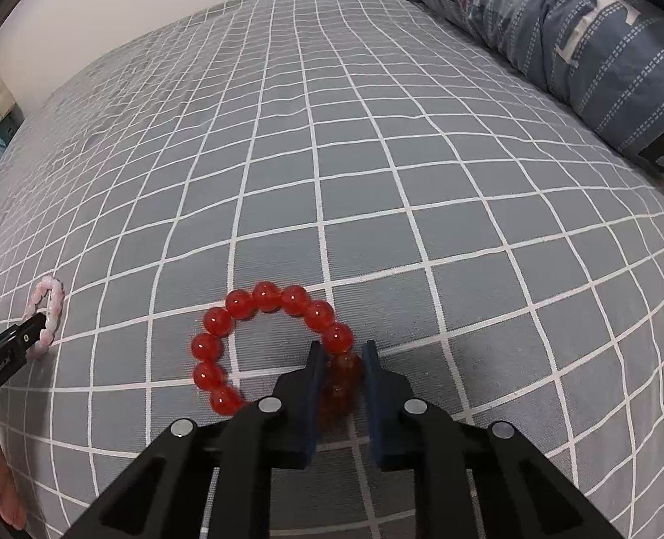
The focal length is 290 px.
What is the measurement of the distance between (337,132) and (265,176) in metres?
0.068

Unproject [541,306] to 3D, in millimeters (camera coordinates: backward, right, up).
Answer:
(-115, 105, -18)

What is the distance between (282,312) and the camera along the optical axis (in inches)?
5.09

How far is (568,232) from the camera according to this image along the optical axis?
0.436 ft

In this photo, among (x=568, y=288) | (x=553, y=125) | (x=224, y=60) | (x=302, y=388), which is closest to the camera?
(x=302, y=388)

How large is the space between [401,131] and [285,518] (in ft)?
0.813

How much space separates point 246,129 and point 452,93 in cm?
20.8

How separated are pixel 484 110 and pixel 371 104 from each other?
112 millimetres

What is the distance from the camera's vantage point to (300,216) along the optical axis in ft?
0.521

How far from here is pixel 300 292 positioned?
126 mm

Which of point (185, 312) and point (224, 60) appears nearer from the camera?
point (185, 312)

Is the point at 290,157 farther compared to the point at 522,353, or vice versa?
the point at 290,157

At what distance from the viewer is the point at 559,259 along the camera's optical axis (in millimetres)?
125

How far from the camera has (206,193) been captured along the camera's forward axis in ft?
0.589

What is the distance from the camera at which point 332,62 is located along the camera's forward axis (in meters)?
0.298

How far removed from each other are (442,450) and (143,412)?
13.4 centimetres

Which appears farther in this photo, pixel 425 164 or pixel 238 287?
pixel 425 164

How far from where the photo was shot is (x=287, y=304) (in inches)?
4.92

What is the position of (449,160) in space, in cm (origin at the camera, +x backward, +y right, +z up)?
(-17.6, 8.0, 7.6)

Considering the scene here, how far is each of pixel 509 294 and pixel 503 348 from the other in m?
0.028

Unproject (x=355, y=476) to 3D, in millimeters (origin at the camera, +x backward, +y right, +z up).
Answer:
(-90, 8, -81)

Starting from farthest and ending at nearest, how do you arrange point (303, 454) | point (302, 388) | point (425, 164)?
1. point (425, 164)
2. point (302, 388)
3. point (303, 454)

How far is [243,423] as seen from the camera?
6.6 cm
